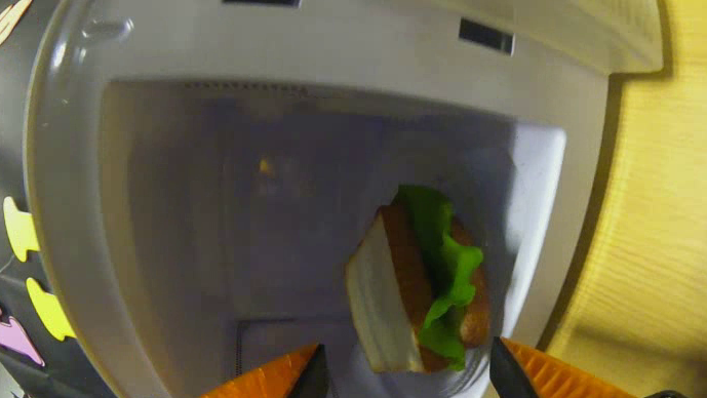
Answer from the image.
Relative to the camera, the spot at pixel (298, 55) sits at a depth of 3.3 in.
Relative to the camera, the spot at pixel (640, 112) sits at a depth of 4.5 in.
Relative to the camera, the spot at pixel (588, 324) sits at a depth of 5.7 in.
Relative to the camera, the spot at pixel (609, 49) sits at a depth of 3.5 in.
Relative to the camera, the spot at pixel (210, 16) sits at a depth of 2.9 in.
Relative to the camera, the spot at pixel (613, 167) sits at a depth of 5.4 in.
